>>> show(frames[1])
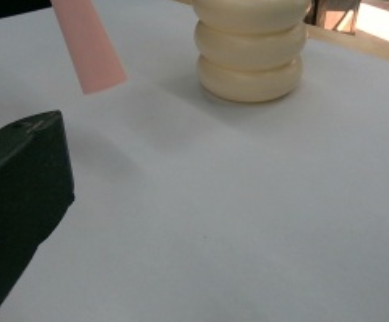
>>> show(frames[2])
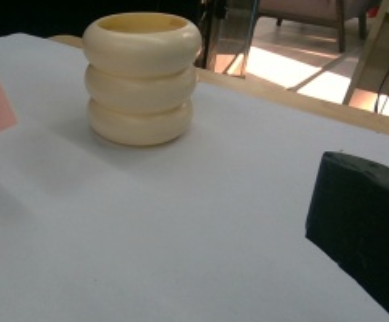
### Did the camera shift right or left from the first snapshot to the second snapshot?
right

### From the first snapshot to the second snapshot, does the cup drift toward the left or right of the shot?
left

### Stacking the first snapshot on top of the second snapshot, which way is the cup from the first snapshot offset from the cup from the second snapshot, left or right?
right

